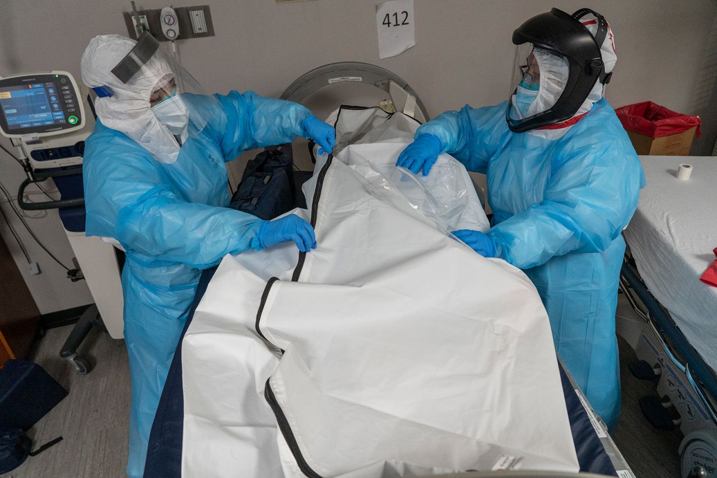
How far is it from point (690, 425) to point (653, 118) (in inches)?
60.2

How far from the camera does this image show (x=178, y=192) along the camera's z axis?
57.3 inches

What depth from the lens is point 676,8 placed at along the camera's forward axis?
7.98ft

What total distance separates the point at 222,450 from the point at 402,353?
1.18ft

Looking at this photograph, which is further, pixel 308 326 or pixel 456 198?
pixel 456 198

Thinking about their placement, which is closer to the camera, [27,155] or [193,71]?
[27,155]

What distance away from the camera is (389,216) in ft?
3.51

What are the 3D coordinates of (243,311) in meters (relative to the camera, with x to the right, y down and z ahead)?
(-0.23, 0.14, 0.95)

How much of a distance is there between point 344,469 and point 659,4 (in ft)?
8.92

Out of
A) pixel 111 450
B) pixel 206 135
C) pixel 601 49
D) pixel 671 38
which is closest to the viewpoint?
pixel 601 49

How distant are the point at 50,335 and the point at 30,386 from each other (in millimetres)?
558

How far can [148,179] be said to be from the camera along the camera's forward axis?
50.0 inches

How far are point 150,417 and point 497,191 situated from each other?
139cm

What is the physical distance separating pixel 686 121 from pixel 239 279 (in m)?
2.21

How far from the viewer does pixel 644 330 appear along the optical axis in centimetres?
177

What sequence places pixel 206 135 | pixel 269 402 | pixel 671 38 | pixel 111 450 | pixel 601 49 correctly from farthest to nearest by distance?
pixel 671 38 > pixel 111 450 > pixel 206 135 > pixel 601 49 > pixel 269 402

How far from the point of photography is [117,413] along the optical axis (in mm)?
2045

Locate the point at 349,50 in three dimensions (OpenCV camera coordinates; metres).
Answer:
(-0.04, -0.88, 2.23)

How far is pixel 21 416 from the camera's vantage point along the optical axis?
6.39ft

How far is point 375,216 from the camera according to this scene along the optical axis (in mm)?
1080

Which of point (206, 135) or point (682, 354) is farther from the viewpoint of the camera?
point (206, 135)

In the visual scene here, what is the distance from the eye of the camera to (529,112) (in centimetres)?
133

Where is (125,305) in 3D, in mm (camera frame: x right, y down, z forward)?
(-774, 222, 1590)
